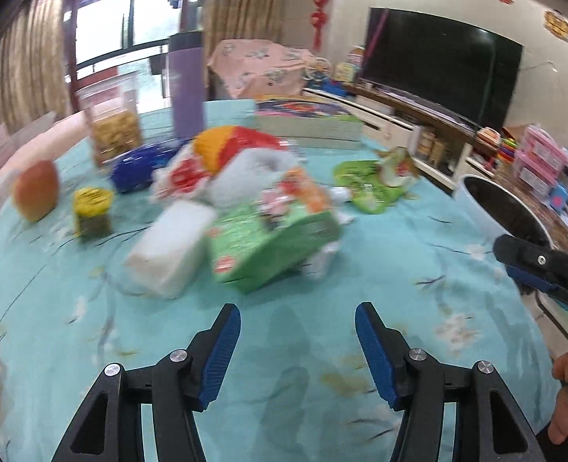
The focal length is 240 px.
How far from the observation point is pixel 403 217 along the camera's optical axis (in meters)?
0.247

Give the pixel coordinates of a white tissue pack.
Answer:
[172, 248]

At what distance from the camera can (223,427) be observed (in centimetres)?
9.7

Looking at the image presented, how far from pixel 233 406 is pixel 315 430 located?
0.155 feet

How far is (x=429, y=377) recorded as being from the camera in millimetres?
56

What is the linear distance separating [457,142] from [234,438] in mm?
1738

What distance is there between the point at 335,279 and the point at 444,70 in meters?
1.699

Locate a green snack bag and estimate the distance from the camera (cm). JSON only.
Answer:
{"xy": [369, 180], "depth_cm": 27.7}

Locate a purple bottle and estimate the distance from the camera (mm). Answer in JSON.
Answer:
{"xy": [185, 86], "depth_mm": 329}

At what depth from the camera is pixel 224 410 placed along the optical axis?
0.106 m

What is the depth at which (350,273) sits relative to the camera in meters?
0.186

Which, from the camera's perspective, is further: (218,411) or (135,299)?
(135,299)

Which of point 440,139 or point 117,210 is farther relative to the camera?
point 440,139

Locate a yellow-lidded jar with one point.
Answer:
(93, 212)

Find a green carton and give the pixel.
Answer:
(270,240)

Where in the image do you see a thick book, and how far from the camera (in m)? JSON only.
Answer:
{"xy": [306, 121], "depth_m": 0.360}

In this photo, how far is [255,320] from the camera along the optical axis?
0.500ft

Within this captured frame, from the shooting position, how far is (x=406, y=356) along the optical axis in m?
0.068

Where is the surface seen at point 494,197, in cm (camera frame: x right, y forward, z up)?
(40.1, 33.8, 7.2)

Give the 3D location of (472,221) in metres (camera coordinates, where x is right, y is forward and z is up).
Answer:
(0.248, 0.253, 0.017)

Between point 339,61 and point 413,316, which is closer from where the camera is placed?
point 413,316

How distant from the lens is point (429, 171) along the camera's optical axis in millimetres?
1310

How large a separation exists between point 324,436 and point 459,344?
12.0 centimetres
